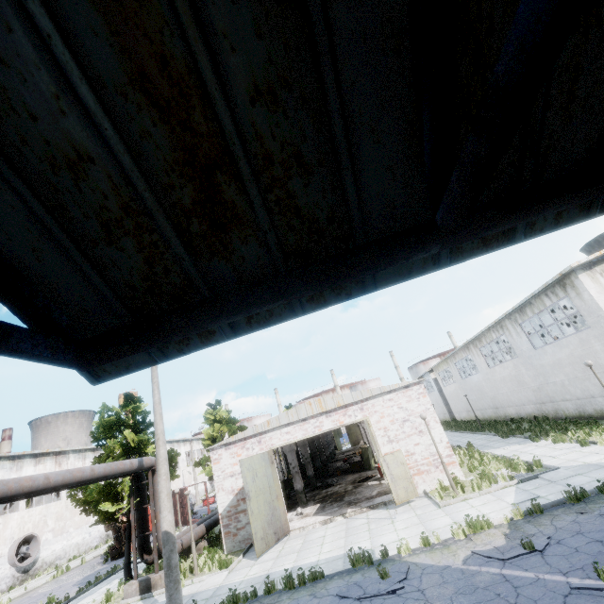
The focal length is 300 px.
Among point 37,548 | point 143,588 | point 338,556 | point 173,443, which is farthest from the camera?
point 173,443

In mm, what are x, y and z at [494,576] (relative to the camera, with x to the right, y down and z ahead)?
(4406, 6259, 6895)

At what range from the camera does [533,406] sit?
79.2 ft

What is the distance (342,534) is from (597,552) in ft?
29.5

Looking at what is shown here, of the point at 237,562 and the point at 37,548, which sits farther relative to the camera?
the point at 37,548

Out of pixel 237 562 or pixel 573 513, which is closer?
pixel 573 513

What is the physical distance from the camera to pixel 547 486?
1091cm

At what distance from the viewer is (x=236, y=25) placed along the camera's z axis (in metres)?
0.76

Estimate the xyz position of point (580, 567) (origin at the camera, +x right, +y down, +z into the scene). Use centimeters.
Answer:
(580, 553, 629)

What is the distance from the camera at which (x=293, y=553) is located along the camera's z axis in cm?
1233

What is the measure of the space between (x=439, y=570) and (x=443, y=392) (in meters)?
44.0

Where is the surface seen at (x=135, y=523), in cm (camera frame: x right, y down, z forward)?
(-810, 1076, 1468)

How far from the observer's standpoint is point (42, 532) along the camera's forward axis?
27062 millimetres

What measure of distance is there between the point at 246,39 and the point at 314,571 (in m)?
12.7

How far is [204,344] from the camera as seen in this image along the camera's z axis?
1309 mm

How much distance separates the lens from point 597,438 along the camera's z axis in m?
13.6

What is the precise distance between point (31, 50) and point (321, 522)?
18557mm

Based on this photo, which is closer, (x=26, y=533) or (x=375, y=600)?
(x=375, y=600)

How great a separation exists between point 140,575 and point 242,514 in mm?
6831

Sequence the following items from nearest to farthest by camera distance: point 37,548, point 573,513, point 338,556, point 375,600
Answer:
point 375,600 < point 573,513 < point 338,556 < point 37,548

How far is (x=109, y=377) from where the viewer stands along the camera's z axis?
4.35ft

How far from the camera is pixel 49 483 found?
9.89 m

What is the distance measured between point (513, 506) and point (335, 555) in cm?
637
